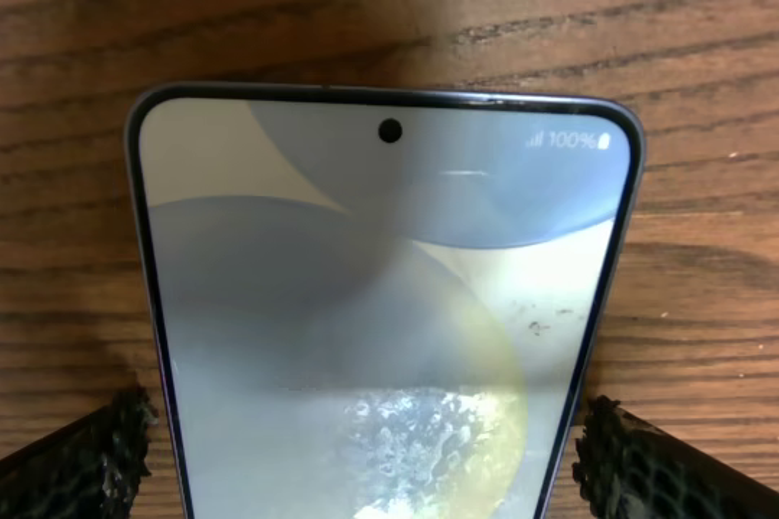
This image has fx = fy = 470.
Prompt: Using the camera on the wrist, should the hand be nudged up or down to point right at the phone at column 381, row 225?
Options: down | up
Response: up

